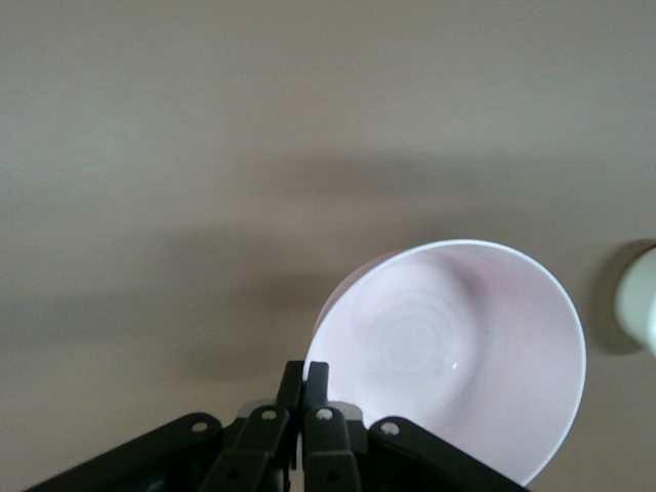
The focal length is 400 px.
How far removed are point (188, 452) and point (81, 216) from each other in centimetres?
22.7

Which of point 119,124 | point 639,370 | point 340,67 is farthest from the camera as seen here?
point 639,370

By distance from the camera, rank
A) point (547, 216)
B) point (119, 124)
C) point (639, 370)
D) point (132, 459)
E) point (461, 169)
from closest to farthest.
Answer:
point (132, 459) < point (119, 124) < point (461, 169) < point (547, 216) < point (639, 370)

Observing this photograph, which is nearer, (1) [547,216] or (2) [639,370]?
(1) [547,216]

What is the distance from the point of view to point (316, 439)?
105mm

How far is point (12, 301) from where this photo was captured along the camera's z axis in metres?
0.271

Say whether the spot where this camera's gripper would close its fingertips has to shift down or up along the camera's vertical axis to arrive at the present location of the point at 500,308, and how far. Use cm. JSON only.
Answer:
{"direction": "up", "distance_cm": 3.4}

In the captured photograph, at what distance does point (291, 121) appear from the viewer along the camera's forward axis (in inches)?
11.17

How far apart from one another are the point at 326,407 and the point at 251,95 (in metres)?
0.225

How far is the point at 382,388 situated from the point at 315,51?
22.6cm

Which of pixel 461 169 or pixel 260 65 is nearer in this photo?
pixel 260 65

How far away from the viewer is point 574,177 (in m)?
0.339

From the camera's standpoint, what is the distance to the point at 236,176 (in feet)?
0.932

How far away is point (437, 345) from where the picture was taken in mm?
211

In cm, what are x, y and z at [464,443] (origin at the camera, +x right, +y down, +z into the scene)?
(6.5, 9.3, 19.1)

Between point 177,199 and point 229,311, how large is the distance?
0.091m

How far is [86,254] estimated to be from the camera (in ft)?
0.900

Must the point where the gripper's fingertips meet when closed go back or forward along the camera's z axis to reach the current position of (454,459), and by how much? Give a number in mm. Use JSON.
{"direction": "back", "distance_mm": 67}

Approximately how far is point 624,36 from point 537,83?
8.5cm

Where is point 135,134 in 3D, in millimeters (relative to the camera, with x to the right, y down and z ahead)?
(-131, -78, 266)

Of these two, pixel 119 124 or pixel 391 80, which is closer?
pixel 119 124

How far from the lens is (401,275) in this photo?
0.665 feet

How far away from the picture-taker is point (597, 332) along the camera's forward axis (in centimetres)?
37.8

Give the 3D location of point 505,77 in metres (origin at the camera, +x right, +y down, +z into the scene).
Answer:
(0.137, -0.135, 0.308)

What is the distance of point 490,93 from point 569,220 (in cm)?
13.4

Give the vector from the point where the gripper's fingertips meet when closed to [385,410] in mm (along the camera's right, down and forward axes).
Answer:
(39, 22, 44)

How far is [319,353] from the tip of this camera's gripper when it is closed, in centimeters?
2.9
